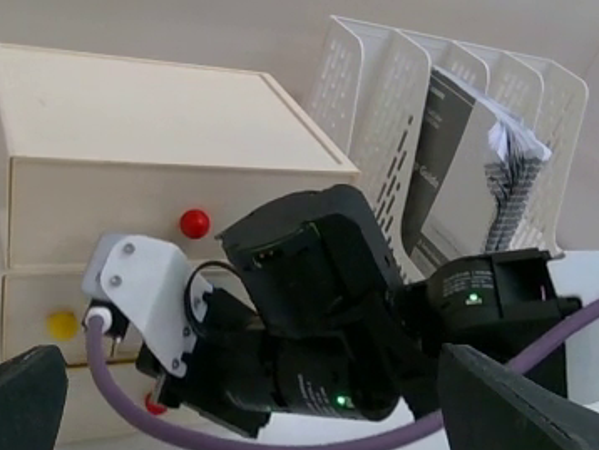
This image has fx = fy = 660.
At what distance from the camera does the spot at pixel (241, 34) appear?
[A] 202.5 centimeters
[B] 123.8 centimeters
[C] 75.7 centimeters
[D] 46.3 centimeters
[C] 75.7 centimeters
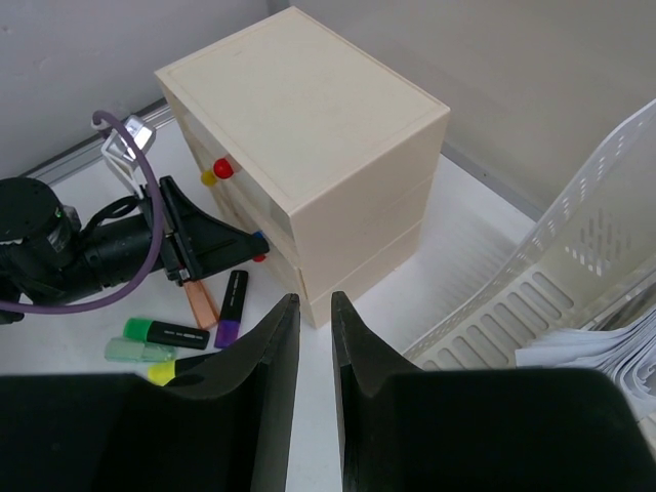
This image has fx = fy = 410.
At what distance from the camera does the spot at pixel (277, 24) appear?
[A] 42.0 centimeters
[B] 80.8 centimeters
[A] 42.0 centimeters
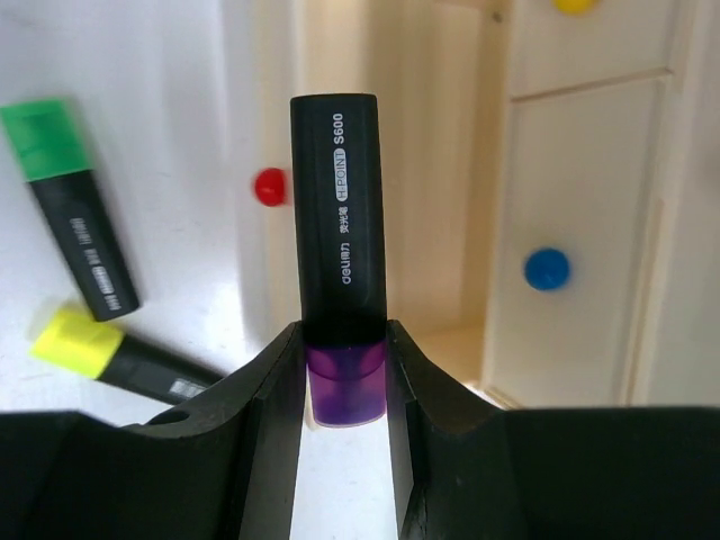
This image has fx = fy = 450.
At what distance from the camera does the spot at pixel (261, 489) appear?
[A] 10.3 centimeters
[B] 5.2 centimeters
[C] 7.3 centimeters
[C] 7.3 centimeters
